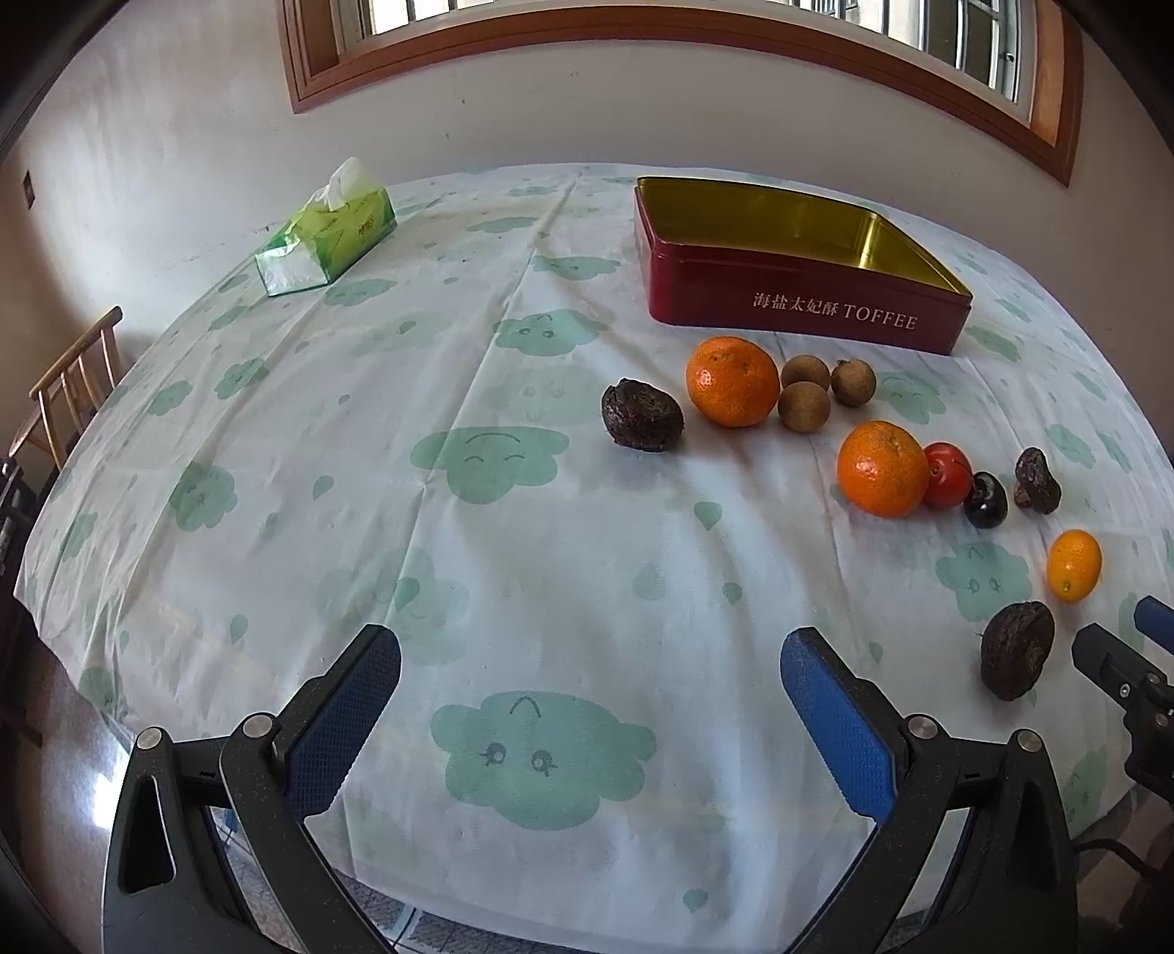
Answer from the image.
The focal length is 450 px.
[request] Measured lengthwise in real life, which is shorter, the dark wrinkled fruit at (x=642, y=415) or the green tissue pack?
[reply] the dark wrinkled fruit
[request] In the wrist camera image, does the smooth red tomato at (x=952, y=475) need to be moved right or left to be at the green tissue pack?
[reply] left
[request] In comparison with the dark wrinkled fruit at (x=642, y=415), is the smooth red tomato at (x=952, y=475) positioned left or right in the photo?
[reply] right
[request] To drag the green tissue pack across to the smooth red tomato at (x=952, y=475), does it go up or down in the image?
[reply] down
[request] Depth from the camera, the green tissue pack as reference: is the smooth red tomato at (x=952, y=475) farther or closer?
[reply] closer
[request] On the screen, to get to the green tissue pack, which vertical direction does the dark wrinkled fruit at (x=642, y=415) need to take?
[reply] up
